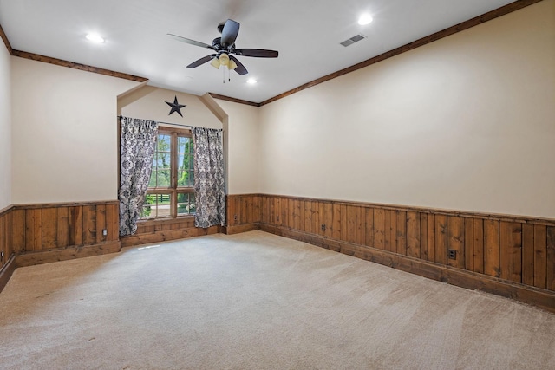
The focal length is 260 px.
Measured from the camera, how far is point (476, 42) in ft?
10.0

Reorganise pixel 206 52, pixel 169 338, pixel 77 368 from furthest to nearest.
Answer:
pixel 206 52 > pixel 169 338 > pixel 77 368

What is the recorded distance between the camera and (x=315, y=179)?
5.13 meters

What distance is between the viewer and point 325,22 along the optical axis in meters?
3.16

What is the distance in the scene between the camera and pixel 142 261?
4.13 metres

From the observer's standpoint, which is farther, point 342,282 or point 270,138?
point 270,138

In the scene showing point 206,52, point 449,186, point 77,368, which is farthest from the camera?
point 206,52

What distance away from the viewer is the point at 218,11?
2943 millimetres

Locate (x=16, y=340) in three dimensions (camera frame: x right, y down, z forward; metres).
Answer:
(-2.09, 1.24, 2.11)

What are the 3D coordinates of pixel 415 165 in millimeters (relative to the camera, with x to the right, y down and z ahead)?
(1896, -273, 3609)

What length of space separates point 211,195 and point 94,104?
8.86 feet

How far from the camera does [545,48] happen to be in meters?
2.62

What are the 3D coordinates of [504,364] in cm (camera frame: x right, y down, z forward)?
(160, 126, 185)

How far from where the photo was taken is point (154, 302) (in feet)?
9.07

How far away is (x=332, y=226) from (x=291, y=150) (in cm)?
188

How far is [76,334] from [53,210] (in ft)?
9.05

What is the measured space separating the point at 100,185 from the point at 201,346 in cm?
368

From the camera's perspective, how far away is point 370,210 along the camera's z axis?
4.14m

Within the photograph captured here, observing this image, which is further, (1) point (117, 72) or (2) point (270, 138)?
(2) point (270, 138)

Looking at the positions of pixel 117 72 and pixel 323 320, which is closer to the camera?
pixel 323 320

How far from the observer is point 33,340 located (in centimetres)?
210

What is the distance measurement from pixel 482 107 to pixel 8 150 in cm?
612

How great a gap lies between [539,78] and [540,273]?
77.5 inches
